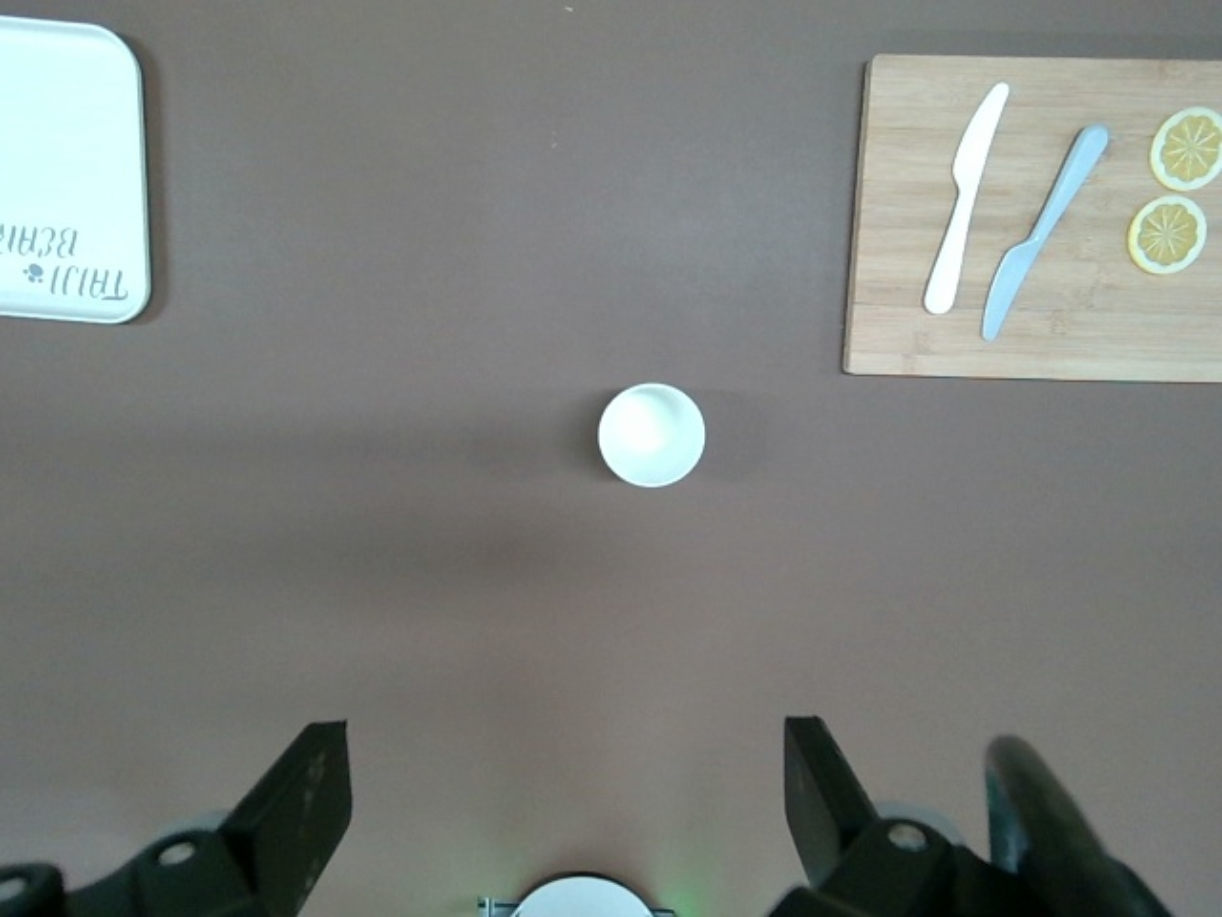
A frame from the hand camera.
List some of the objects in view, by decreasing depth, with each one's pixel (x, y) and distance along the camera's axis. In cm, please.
- white tray: [75, 237]; 58.4 cm
- wooden cutting board: [1085, 312]; 58.3 cm
- lemon slice: [1169, 234]; 57.2 cm
- white knife: [969, 163]; 56.3 cm
- light blue knife: [1091, 144]; 55.6 cm
- white round object: [650, 434]; 54.5 cm

